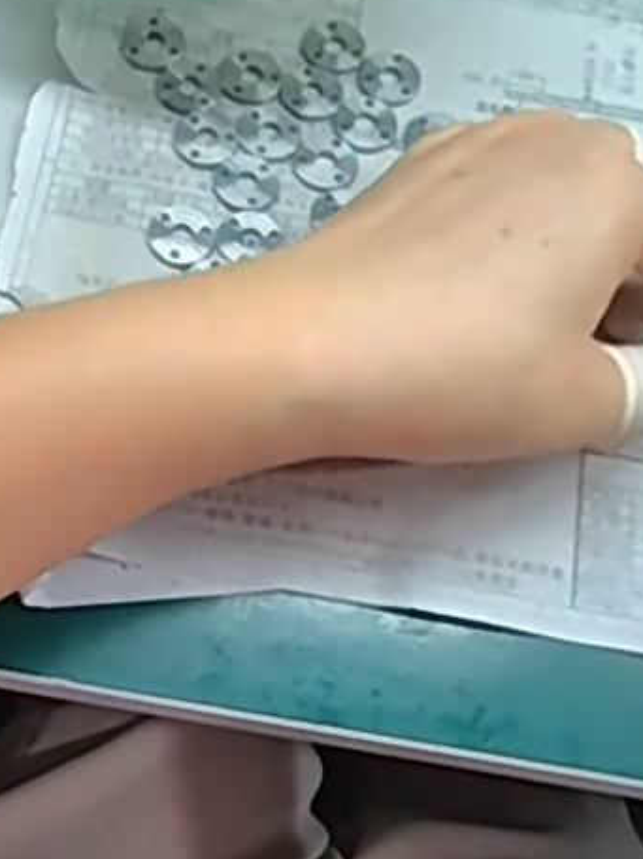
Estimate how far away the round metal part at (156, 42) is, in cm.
33.1
